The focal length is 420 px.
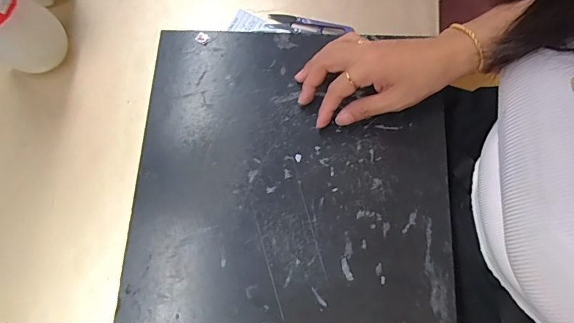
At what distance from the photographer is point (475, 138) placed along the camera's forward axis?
42.4cm

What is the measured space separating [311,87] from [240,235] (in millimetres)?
156

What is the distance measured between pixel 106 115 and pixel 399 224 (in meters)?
0.331

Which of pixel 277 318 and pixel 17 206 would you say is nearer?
pixel 277 318

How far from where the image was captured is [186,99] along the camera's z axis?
17.20 inches

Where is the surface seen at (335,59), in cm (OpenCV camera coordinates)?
(4.6, -9.6, 39.3)

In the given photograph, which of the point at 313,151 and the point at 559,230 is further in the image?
the point at 313,151

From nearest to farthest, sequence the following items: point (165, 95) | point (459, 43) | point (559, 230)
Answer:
point (559, 230) < point (459, 43) < point (165, 95)

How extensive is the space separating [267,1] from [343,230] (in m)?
0.283

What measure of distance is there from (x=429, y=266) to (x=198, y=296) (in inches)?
8.32

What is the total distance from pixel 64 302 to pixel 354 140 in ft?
1.044

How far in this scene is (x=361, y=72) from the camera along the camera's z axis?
0.372 meters

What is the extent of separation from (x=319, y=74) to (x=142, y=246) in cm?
23.1

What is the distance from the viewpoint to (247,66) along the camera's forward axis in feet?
1.456

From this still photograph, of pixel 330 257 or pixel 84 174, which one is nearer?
pixel 330 257

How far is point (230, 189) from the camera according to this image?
1.338ft

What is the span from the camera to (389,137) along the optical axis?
1.361 ft

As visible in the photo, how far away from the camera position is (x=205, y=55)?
450 mm

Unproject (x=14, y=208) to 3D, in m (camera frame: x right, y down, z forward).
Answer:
(-0.283, 0.049, 0.450)

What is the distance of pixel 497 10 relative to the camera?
0.379 metres

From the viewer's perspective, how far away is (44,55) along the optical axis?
47.1 centimetres

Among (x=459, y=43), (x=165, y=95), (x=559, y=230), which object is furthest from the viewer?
(x=165, y=95)

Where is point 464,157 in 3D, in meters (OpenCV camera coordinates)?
(0.181, -0.004, 0.417)
